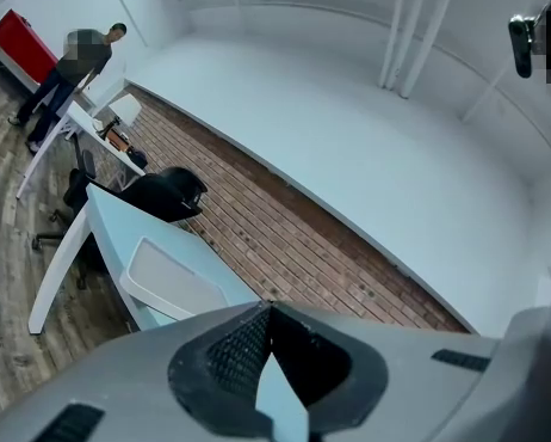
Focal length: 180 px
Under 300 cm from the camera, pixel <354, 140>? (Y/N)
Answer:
Y
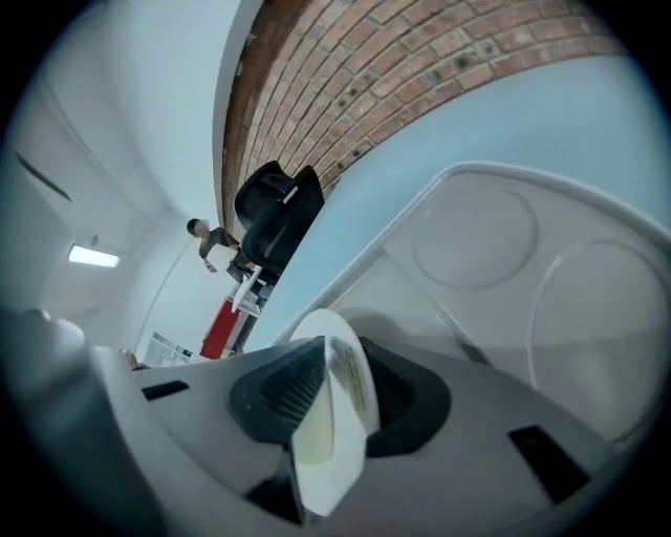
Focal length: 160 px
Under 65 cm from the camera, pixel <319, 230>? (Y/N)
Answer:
Y
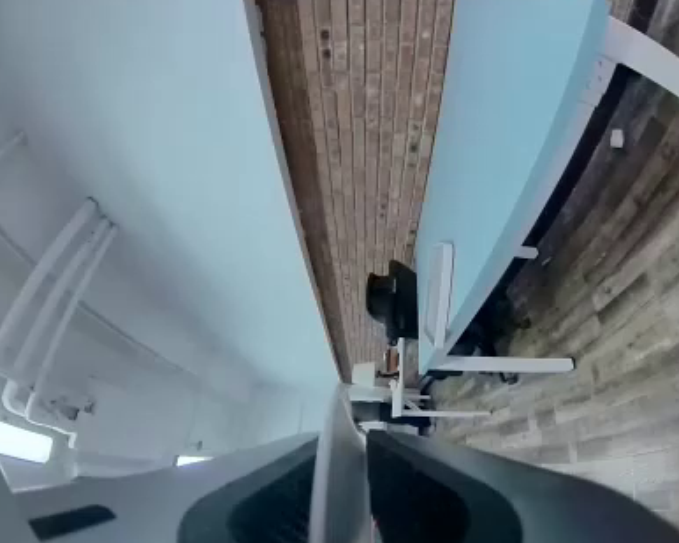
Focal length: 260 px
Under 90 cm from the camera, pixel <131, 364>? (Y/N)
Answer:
N
